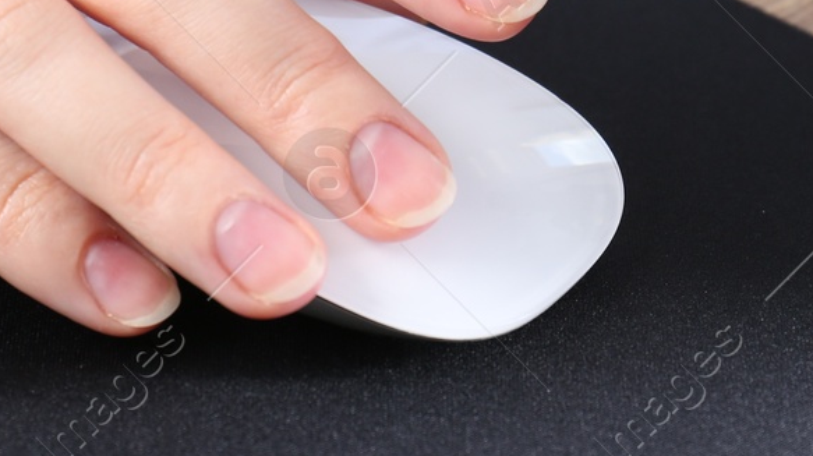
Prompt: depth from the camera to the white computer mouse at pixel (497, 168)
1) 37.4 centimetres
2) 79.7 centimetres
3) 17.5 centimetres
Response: 1

